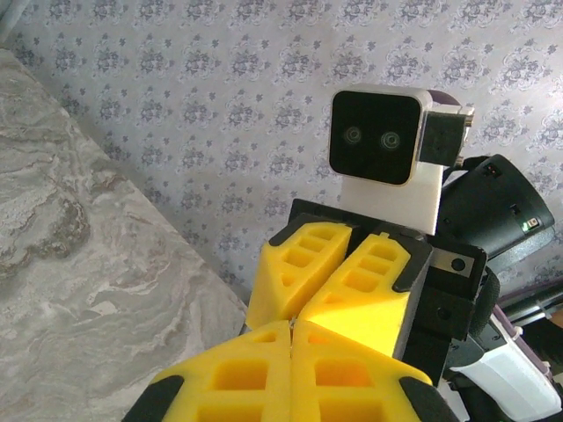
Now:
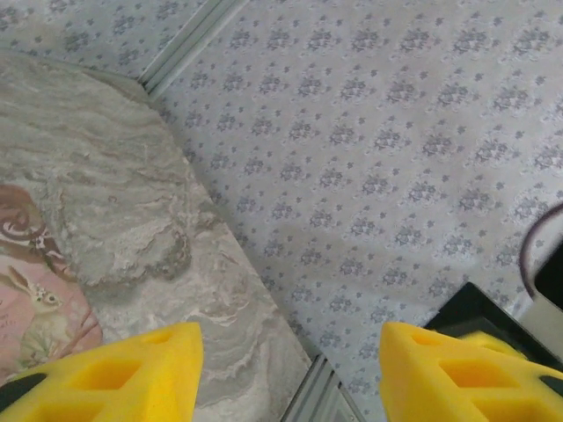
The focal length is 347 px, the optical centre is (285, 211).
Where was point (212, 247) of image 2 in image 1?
[116, 210]
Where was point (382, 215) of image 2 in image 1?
[300, 149]
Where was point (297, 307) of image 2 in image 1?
[227, 257]
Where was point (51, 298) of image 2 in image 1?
out of view
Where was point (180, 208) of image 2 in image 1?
[66, 171]
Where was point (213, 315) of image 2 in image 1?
[128, 285]
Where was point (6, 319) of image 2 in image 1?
out of view
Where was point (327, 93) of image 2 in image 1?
[221, 13]
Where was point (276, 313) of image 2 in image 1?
[204, 268]
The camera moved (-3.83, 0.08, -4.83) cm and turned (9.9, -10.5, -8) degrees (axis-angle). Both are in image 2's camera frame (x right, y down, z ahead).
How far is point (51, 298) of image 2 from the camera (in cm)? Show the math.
In image 1: out of view, so can't triangulate
Depth ≈ 30.3 cm
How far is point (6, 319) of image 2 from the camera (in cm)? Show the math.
In image 1: out of view, so can't triangulate
Depth ≈ 27.0 cm
